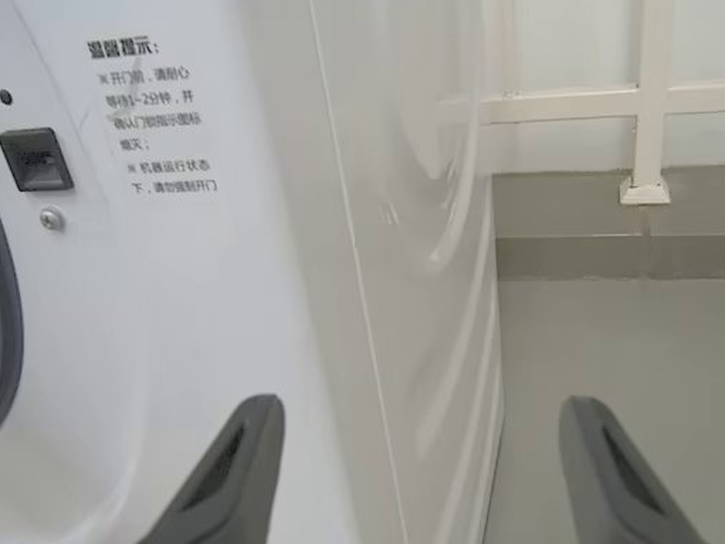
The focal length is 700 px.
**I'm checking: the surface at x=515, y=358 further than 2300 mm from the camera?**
no

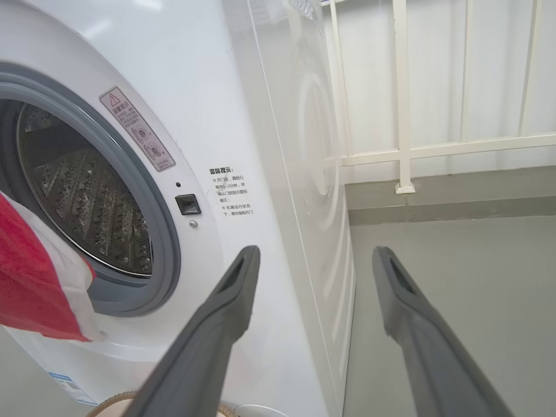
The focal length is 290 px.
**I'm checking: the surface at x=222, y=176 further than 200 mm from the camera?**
yes

